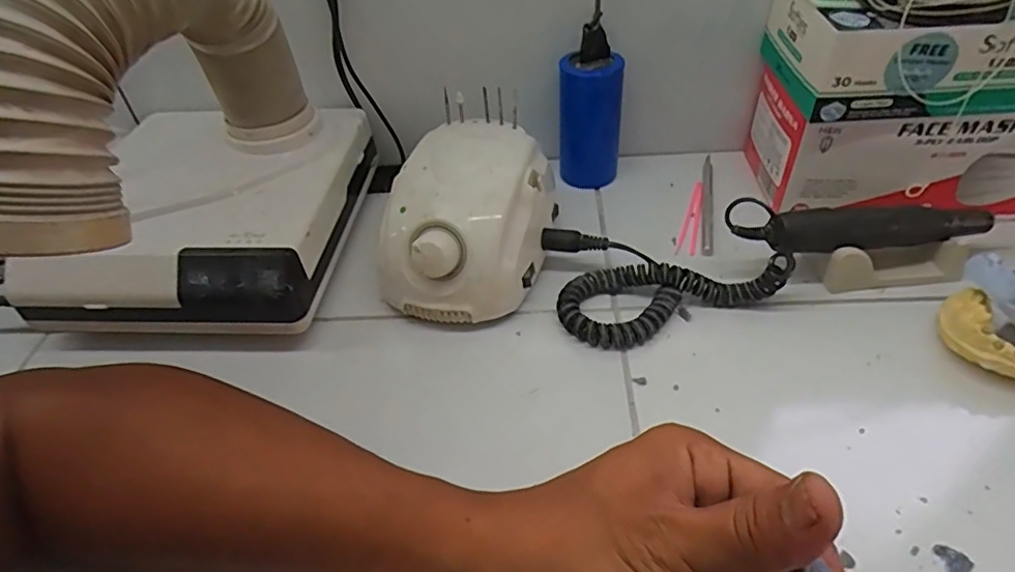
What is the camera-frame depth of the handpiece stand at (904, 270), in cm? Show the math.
Edges: (824, 272), (967, 258)
Physical size across the view ≈ 9.7 cm
Size in the image = sqrt((967 - 824)^2 + (272 - 258)^2) = 144 px
Focal length ≈ 590 px
Depth = focal length * physical size / size in the image = 590 * 9.7 / 144 = 39.7 cm
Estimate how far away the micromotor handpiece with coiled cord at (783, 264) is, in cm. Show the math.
Edges: (558, 295), (994, 224)
Physical size across the view ≈ 29.8 cm
Size in the image = sqrt((994 - 558)^2 + (295 - 224)^2) = 442 px
Depth = focal length * physical size / size in the image = 590 * 29.8 / 442 = 39.8 cm
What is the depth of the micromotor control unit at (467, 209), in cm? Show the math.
Edges: (467, 120), (467, 323)
Physical size across the view ≈ 14.1 cm
Size in the image = 323 - 120 = 203 px
Depth = focal length * physical size / size in the image = 590 * 14.1 / 203 = 41.0 cm
